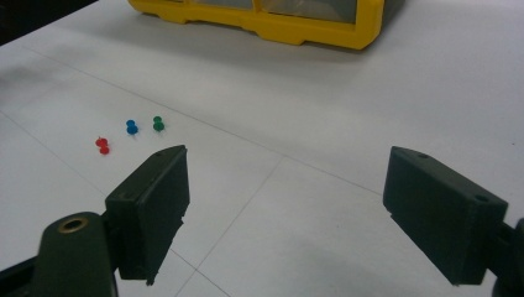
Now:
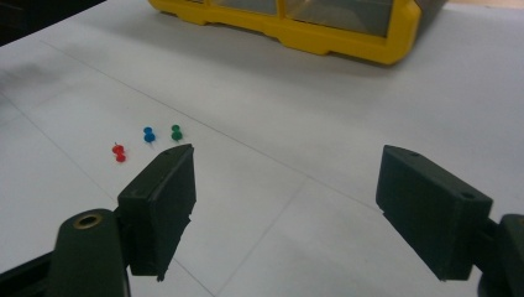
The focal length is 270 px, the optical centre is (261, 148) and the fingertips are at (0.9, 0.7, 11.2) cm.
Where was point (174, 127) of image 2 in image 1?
[155, 118]
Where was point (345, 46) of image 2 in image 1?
[318, 34]
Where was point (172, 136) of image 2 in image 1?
[154, 127]
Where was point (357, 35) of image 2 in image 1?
[329, 23]
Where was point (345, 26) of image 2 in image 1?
[319, 16]
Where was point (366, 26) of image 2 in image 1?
[339, 15]
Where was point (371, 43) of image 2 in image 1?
[342, 30]
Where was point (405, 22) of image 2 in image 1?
[371, 8]
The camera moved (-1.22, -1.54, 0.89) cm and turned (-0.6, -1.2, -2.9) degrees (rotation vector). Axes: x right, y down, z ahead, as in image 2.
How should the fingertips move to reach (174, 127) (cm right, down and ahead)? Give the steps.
In image 1: (155, 118)
Lens distortion: small
Corrected for the turn = (155, 118) rotated by (0.6, 1.2, 2.9) degrees = (163, 110)
Disparity in y = 110 - 127 = -17 px
Pixels from centre = 110 - 148 = -38 px
Depth = (focal length * move down - pixels from centre * move ahead) / disparity = (270 * (-1.54) - (-38) * 0.89) / (-17) = (-415.8 - (-33.82)) / (-17) = -381.98 / (-17) = 22.5 cm
Right of the camera = (x - centre x) * depth / focal length = (174 - 261) * 22.5 / 270 = -7.2 cm
Down from the camera = (y - centre y) * depth / focal length = (127 - 148) * 22.5 / 270 = -1.8 cm
Offset = (right, down, depth) - fingertips = (-7.2, -1.8, 22.5) - (0.9, 0.7, 11.2) = (-8.1, -2.5, 11.3) cm
Between the fingers? no
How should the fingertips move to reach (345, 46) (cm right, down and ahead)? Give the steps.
In image 1: (318, 34)
Lens distortion: small
Corrected for the turn = (318, 34) rotated by (0.6, 1.2, 2.9) degrees = (330, 33)
Disparity in x = 330 - 345 = -15 px
Pixels from centre = 330 - 261 = 69 px
Depth = (focal length * move right - pixels from centre * move ahead) / disparity = (270 * (-1.22) - 69 * 0.89) / (-15) = (-329.4 - 61.41) / (-15) = -390.81 / (-15) = 26.1 cm
Right of the camera = (x - centre x) * depth / focal length = (345 - 261) * 26.1 / 270 = 8.1 cm
Down from the camera = (y - centre y) * depth / focal length = (46 - 148) * 26.1 / 270 = -9.9 cm
Offset = (right, down, depth) - fingertips = (8.1, -9.9, 26.1) - (0.9, 0.7, 11.2) = (7.2, -10.6, 14.9) cm
Between the fingers? no
